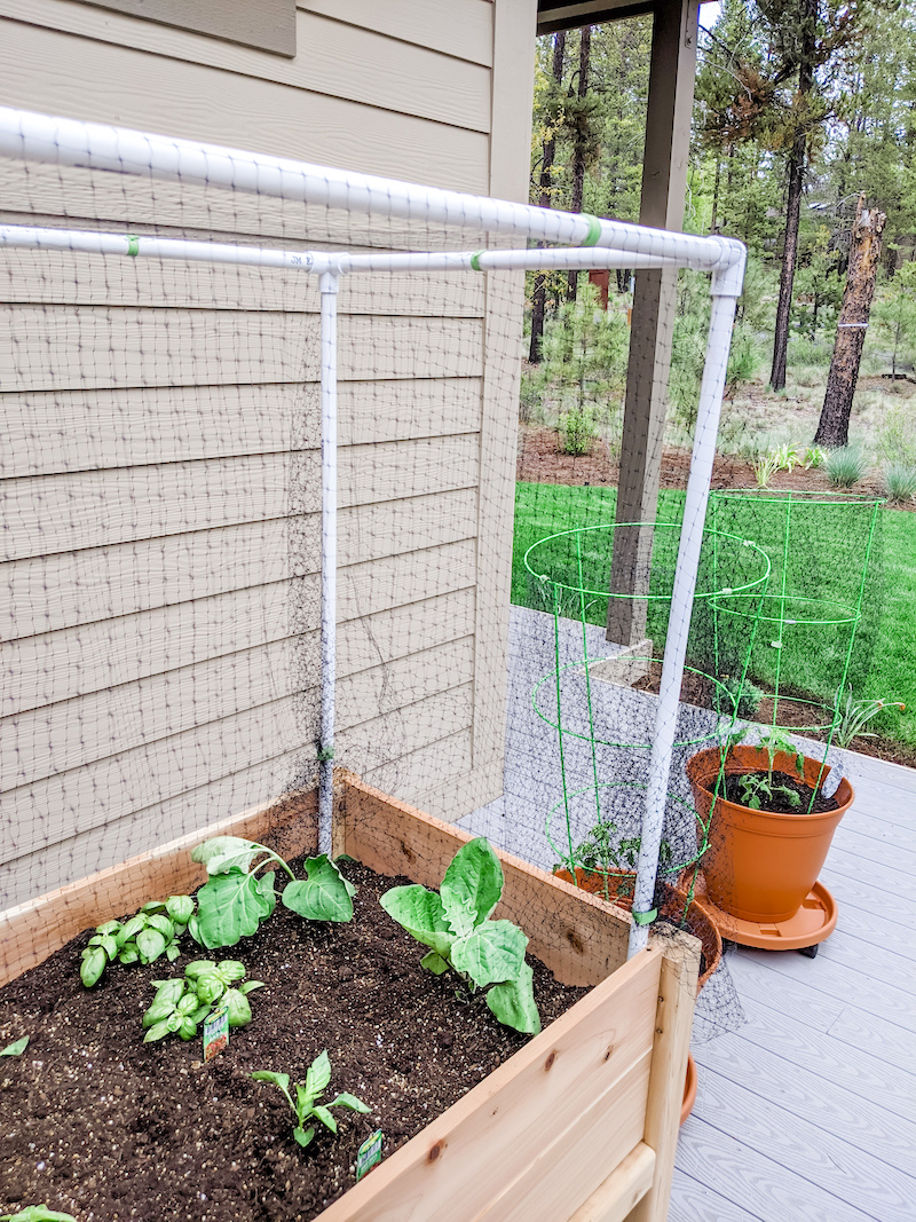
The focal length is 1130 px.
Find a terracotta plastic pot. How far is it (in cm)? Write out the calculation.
Pixel: (761, 838)
Endpoints: (742, 747), (780, 920)
Span in pixels = √((780 − 742)² + (920 − 747)²) = 177 px
True span ≈ 32.8 cm
Distance = focal length × true span ÷ span in pixels = 1130 × 32.8 ÷ 177 = 209.4 cm
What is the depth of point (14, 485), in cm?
171.0
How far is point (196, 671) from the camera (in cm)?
200.4
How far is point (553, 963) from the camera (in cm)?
161.9
